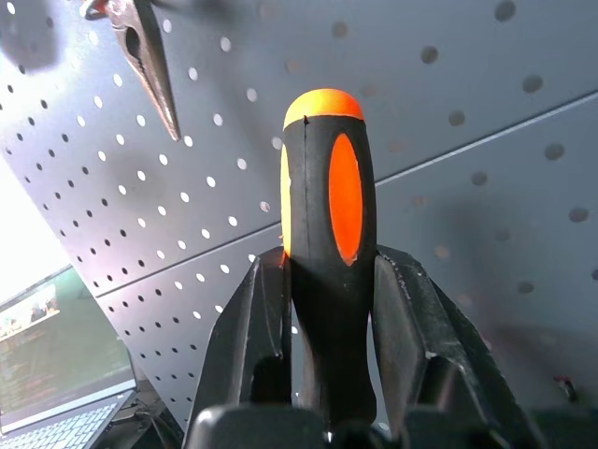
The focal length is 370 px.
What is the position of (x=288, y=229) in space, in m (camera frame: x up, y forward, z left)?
(-0.001, 0.093, 0.002)

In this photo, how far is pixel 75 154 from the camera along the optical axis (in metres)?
0.254

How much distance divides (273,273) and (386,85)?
120mm

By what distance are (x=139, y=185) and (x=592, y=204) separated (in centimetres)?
24.8

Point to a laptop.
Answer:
[56,422]

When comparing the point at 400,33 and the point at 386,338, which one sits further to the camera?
the point at 400,33

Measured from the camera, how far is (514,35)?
0.139 meters

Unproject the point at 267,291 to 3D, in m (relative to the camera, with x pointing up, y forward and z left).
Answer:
(-0.013, 0.077, 0.006)

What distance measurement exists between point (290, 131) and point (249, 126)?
110 mm

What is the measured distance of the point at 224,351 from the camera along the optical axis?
0.067 metres

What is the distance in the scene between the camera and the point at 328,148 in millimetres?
87

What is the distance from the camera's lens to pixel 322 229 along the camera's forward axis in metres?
0.088

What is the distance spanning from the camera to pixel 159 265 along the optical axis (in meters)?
0.270

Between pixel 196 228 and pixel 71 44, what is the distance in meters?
0.131

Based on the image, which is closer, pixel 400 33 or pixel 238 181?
pixel 400 33

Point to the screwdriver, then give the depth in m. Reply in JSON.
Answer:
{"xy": [327, 253], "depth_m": 0.088}

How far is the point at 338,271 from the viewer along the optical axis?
0.289 feet

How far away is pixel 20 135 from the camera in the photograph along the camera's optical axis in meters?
0.274

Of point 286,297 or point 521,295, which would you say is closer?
point 286,297
